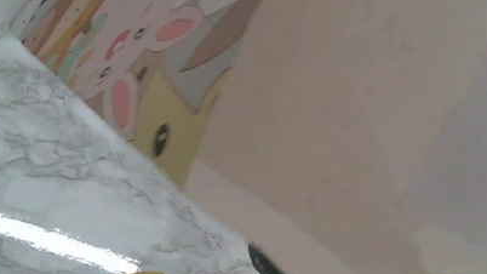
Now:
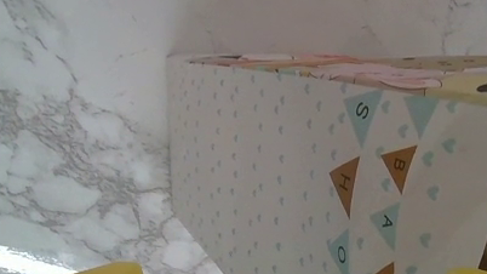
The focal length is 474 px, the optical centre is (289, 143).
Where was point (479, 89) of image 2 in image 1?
moved
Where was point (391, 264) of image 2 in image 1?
moved
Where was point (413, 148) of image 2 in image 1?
moved
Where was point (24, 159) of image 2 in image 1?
out of view
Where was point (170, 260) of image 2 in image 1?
out of view
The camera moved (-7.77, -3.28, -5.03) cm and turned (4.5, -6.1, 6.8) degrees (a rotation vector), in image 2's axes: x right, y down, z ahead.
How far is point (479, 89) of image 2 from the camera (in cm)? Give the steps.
Same point in image 1: it moved, so can't triangulate
Depth ≈ 10.6 cm
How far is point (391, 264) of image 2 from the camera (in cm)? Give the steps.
Same point in image 1: it moved, so can't triangulate
Depth ≈ 12.6 cm
